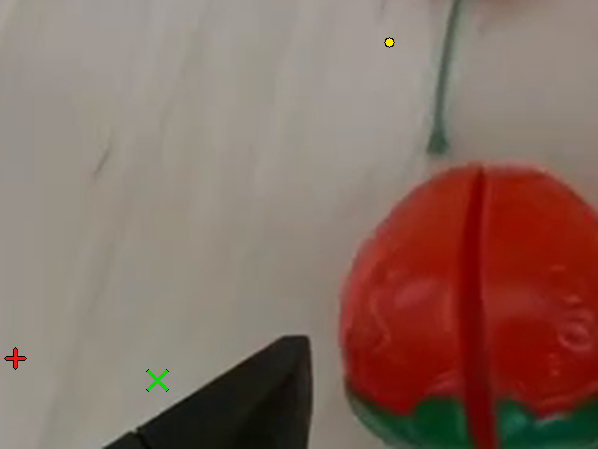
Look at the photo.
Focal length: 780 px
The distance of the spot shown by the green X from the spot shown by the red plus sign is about 2.8 cm.
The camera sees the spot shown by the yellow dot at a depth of 13.4 cm.
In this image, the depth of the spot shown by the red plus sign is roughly 15.2 cm.
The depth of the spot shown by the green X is 14.5 cm.
